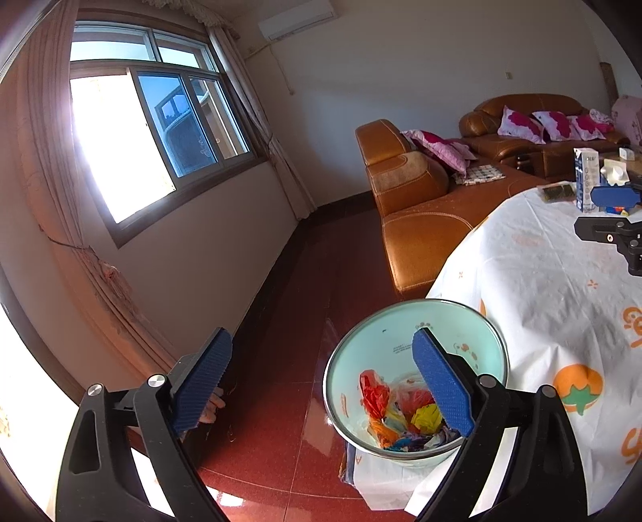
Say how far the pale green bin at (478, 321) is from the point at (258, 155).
2.44 m.
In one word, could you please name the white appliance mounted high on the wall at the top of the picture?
Air-conditioner
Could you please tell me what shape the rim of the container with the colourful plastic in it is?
The rim is round.
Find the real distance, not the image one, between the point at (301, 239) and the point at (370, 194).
0.94 m.
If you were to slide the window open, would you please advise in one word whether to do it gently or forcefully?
Gently
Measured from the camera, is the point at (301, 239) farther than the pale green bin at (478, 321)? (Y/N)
Y.
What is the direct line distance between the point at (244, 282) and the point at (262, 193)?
0.90 m.
